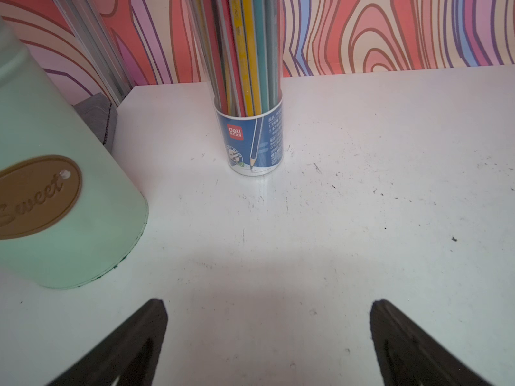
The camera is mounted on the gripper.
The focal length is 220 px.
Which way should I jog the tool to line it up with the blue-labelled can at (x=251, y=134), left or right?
Left
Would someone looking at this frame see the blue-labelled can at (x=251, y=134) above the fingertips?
Yes
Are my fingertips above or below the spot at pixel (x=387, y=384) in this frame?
Above
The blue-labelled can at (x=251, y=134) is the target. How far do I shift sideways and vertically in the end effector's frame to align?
Left: 1.3 centimeters; up: 4.2 centimeters
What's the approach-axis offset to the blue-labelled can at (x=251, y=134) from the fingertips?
13.0 centimeters
